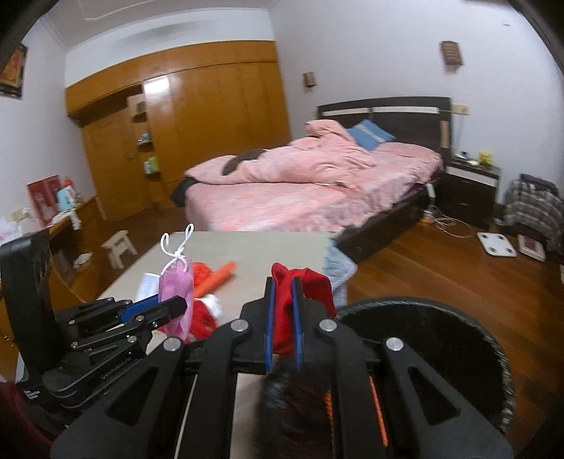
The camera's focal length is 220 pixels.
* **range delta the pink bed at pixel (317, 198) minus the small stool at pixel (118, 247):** -63.2 centimeters
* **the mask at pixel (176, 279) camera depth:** 16.8 centimeters
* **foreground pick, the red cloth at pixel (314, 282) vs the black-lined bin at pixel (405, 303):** the red cloth
